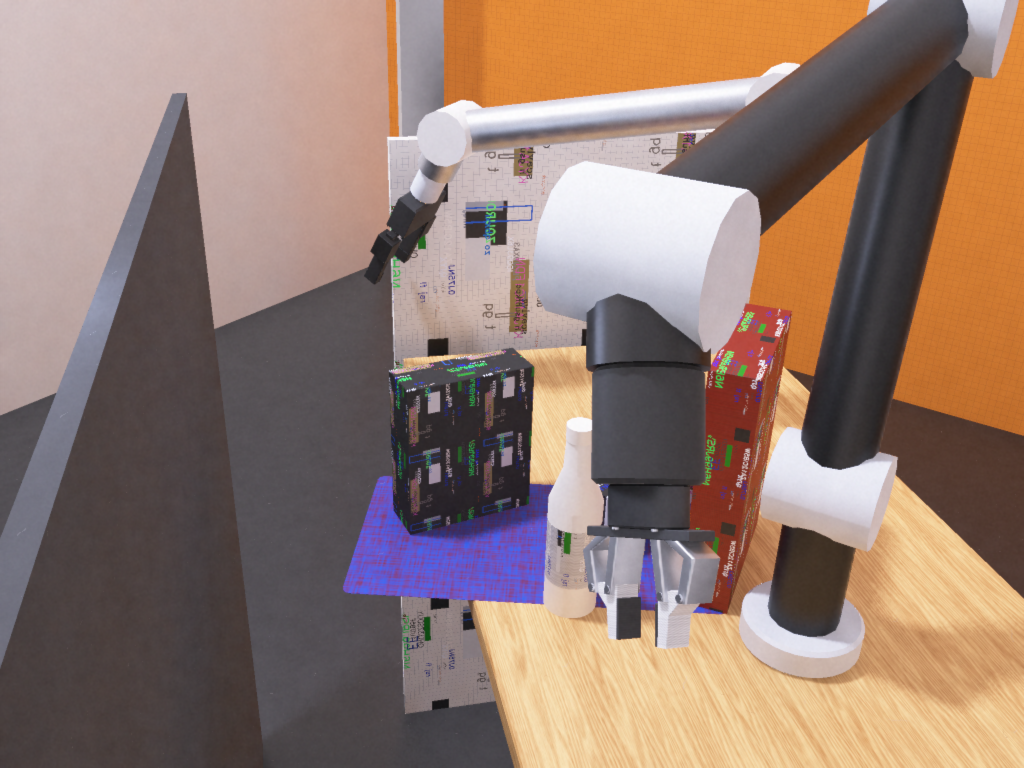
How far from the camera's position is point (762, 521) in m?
1.308

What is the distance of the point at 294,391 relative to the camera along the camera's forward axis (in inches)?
134.98

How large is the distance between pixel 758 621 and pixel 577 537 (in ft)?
0.699

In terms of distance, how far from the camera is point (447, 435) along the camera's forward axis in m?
1.221

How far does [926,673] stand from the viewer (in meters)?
1.065

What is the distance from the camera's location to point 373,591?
3.807ft

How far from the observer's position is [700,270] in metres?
0.555

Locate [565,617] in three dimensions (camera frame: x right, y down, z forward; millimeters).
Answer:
(60, 261, 1128)

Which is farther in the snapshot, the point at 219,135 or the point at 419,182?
the point at 219,135

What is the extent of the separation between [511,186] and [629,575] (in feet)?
3.746

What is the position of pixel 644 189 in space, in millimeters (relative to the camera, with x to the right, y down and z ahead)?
(77, -113, 587)

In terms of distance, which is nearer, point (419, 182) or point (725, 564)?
point (725, 564)

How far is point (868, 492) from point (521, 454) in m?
0.463

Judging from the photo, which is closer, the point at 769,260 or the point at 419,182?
the point at 419,182

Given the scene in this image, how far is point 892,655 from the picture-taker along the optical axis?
3.570 ft

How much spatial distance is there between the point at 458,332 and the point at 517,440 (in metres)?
0.525

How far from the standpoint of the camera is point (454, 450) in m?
1.235

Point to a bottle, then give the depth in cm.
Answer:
(569, 526), 107.3 cm
